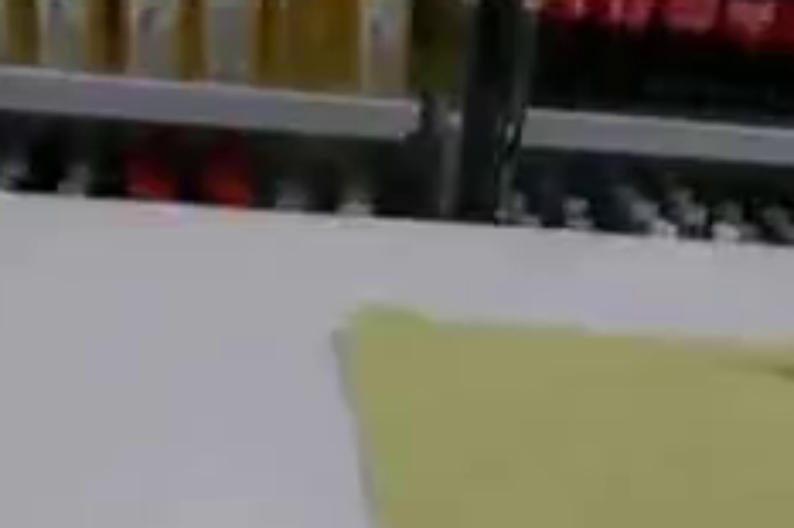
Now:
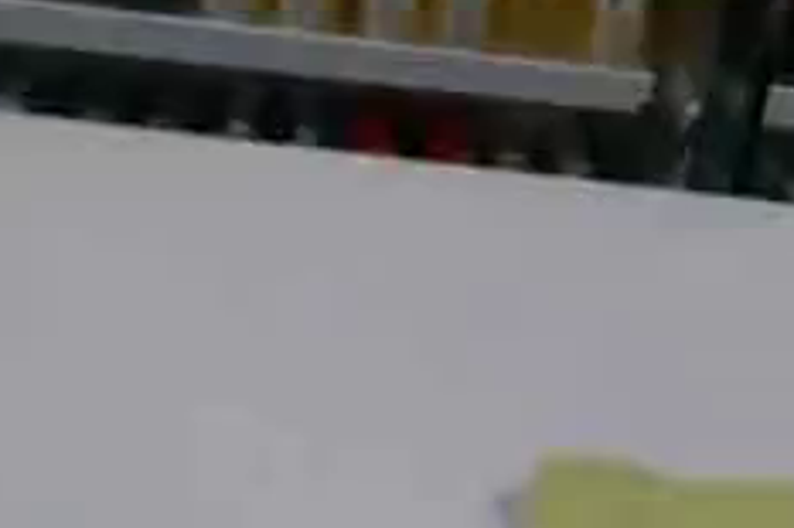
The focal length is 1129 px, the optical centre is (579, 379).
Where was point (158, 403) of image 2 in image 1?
out of view
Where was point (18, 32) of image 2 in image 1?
out of view
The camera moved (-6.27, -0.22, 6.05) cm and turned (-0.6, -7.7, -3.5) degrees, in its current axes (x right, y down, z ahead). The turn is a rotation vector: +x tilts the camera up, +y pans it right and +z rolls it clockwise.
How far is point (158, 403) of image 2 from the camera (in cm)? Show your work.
Match in image 1: out of view, so can't triangulate
Depth by eye ~ 37.2 cm
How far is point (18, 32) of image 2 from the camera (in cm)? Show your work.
Match in image 1: out of view, so can't triangulate
Depth by eye ~ 97.9 cm
